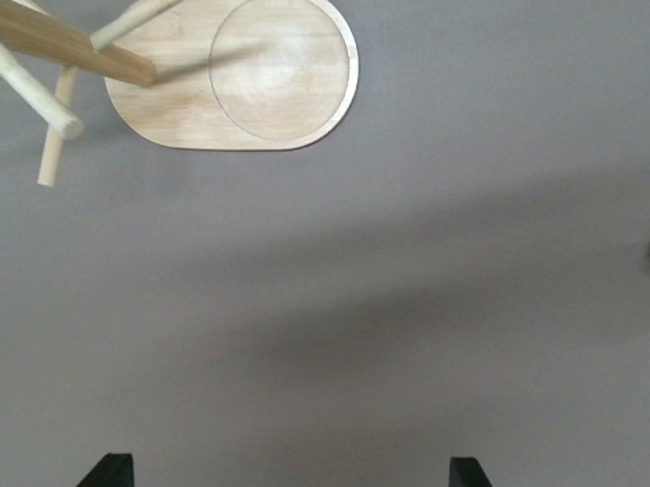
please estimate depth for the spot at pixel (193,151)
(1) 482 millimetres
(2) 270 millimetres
(1) 482 millimetres
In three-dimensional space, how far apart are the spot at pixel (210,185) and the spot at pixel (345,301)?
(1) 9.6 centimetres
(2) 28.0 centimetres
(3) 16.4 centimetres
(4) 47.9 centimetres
(3) 16.4 centimetres
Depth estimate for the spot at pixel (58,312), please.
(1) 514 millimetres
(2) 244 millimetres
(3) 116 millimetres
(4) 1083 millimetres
(1) 514 millimetres
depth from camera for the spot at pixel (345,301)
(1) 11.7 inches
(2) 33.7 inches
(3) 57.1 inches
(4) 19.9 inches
(4) 19.9 inches
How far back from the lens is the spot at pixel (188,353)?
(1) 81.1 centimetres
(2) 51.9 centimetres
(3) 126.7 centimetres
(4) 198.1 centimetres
(2) 51.9 centimetres
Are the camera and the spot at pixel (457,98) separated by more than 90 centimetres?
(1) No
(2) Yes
(1) No
